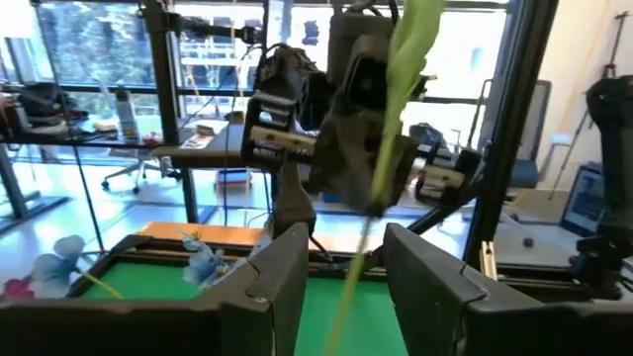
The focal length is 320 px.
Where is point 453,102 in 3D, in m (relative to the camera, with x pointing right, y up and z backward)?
(1.404, 0.831, -3.350)

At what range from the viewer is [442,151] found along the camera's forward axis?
0.256 meters

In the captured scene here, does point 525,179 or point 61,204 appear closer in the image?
point 525,179

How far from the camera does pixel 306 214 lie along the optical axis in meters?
0.587

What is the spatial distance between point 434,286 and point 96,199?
11.448 feet

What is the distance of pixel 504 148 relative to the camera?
1.688ft

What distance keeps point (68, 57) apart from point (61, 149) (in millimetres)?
933

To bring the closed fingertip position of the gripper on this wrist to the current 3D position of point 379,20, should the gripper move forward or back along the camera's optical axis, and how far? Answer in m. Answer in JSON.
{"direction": "forward", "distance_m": 0.165}

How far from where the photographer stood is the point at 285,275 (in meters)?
0.067

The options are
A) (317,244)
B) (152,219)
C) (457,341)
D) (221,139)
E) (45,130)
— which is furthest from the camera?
(152,219)

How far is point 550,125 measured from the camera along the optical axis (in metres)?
2.963

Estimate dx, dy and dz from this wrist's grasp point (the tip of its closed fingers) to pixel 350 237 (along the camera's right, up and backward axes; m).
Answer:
(0.065, -0.118, -0.673)

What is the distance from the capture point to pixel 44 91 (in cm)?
220.5

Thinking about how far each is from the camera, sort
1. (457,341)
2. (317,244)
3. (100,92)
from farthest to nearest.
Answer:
(100,92), (317,244), (457,341)

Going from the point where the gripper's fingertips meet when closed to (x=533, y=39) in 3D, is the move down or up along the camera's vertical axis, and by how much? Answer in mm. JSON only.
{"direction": "up", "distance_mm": 223}

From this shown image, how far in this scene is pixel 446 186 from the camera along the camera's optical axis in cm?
26.4

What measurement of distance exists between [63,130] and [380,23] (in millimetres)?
2305

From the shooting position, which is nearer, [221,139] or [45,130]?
[221,139]

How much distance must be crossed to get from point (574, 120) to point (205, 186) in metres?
3.509

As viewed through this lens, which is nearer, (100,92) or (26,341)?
(26,341)

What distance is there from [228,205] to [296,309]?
278.7 cm

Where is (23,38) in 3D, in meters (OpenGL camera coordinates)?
(-2.772, 1.341, -2.974)

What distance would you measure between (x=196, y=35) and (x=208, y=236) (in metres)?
0.638

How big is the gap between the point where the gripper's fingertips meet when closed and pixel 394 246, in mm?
20

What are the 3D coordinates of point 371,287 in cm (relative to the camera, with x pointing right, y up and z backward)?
(10.1, -20.7, -62.5)

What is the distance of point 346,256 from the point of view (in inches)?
27.12

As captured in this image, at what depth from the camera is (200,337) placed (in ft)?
0.115
